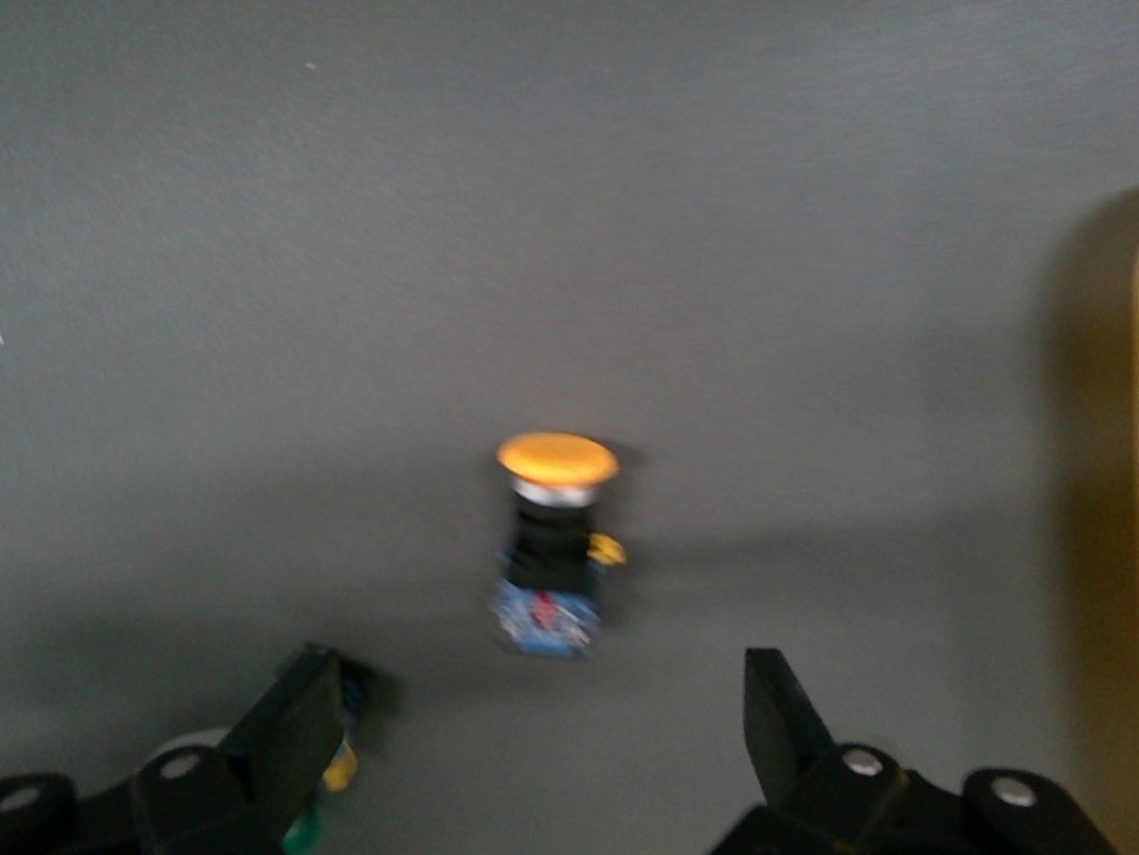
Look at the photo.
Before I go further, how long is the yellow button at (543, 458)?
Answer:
41 mm
